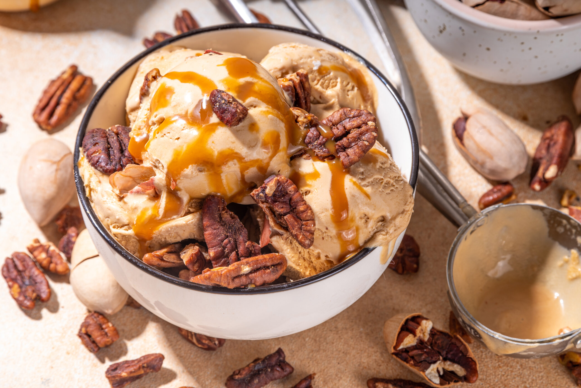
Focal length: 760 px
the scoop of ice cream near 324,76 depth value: 28.7 cm
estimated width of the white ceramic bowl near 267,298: 11.4 cm
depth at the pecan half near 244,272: 25.0 cm
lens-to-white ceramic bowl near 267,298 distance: 25.1 cm
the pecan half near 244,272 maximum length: 3.1 cm
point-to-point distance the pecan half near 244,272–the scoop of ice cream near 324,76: 8.4 cm
